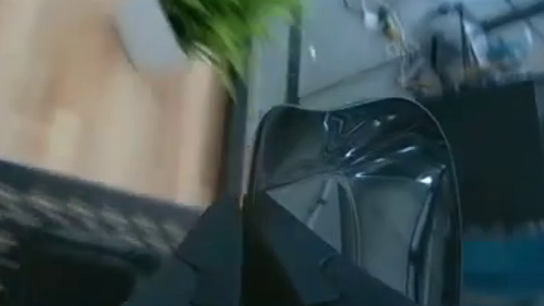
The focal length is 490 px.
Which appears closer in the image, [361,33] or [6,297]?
[6,297]

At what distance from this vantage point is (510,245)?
249.8 cm

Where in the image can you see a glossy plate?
(357, 203)

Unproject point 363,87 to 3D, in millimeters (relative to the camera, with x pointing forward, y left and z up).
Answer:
(2210, -389, 287)

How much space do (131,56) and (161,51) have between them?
0.043 metres

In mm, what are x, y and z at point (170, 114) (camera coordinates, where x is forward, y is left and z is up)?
(399, 86, 32)

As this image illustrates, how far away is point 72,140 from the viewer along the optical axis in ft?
1.082

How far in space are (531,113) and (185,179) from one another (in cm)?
206.8

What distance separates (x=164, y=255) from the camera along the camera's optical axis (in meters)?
0.212

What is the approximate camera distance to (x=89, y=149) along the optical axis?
0.338 meters

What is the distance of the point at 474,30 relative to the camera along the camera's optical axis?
2837 mm

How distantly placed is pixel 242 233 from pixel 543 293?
2.664m

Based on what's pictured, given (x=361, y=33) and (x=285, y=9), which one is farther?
(x=361, y=33)

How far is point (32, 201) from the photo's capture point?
17.0 cm

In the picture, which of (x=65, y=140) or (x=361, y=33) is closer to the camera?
(x=65, y=140)

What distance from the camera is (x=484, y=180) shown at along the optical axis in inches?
88.16

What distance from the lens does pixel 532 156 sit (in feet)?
6.977

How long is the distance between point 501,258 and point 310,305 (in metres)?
2.717
